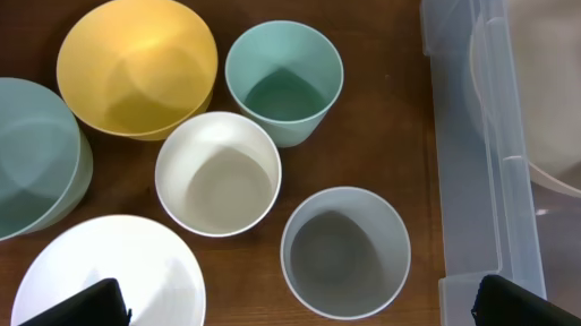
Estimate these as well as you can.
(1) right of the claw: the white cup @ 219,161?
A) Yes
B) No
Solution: B) No
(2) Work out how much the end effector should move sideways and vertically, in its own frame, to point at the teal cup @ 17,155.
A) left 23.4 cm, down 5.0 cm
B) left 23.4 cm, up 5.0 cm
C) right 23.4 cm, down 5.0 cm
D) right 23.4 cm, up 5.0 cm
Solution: A) left 23.4 cm, down 5.0 cm
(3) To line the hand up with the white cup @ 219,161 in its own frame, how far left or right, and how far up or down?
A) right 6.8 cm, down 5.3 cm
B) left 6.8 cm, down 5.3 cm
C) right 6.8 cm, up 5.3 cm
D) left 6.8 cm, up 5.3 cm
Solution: B) left 6.8 cm, down 5.3 cm
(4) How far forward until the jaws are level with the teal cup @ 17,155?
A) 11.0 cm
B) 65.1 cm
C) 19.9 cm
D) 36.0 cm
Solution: C) 19.9 cm
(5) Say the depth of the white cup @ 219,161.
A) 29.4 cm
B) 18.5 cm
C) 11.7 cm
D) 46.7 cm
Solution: A) 29.4 cm
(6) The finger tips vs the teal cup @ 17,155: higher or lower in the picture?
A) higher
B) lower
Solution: B) lower
